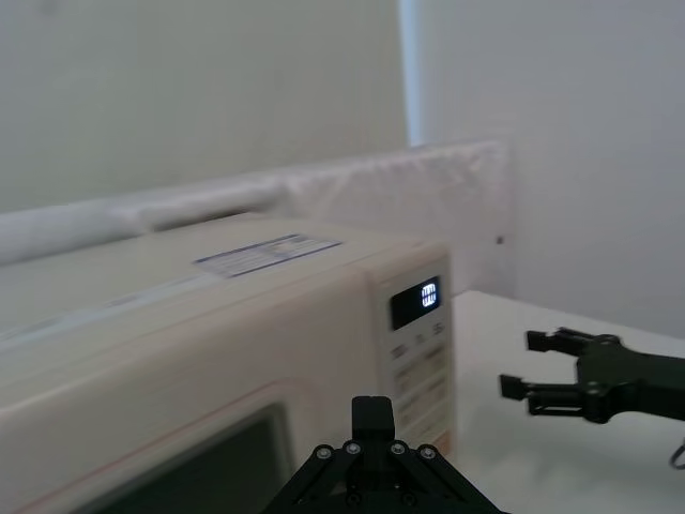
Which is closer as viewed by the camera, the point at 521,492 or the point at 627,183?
the point at 521,492

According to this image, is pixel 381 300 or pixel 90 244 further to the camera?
pixel 90 244

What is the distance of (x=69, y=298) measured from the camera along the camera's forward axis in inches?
10.02

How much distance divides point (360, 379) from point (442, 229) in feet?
1.821

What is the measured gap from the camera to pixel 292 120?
0.699m

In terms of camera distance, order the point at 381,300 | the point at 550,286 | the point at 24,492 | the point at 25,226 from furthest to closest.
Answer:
the point at 550,286, the point at 25,226, the point at 381,300, the point at 24,492

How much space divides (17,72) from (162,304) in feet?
1.333

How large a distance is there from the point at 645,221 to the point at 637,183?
68mm

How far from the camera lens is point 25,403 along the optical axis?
0.147 m

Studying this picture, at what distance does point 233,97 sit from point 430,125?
1.577 feet

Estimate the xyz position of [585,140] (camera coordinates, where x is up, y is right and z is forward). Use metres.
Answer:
(0.210, 0.432, 0.759)

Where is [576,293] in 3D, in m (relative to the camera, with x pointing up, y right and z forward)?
(-0.074, 0.460, 0.844)

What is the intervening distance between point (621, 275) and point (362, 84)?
60.2 centimetres

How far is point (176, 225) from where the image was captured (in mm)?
457

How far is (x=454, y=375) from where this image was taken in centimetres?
32.5

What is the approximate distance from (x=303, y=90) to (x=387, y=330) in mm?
552

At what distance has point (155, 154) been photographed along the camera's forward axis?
1.832 feet

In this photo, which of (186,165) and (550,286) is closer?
(186,165)

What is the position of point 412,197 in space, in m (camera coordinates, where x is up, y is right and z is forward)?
(0.099, 0.110, 0.707)

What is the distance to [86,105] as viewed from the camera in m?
0.497

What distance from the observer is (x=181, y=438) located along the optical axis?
0.617 feet

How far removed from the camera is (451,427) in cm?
33.3

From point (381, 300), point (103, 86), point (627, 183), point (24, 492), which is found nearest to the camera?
point (24, 492)
